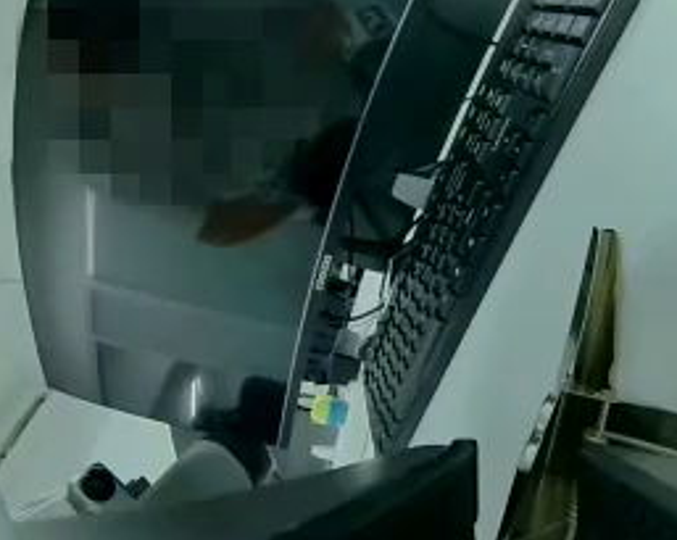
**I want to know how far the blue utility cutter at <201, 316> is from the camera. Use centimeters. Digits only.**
Blue utility cutter not visible

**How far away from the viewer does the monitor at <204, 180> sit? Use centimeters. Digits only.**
40.2

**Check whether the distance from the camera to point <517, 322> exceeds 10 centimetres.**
Yes

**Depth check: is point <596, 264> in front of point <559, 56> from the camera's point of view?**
Yes

